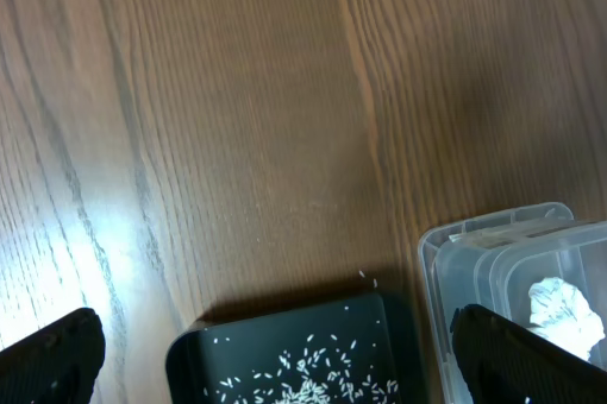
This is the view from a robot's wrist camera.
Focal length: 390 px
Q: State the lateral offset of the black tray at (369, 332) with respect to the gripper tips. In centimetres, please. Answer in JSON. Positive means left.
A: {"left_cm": -8.0}
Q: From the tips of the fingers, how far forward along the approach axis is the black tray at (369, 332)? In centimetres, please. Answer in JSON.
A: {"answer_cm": 17.1}
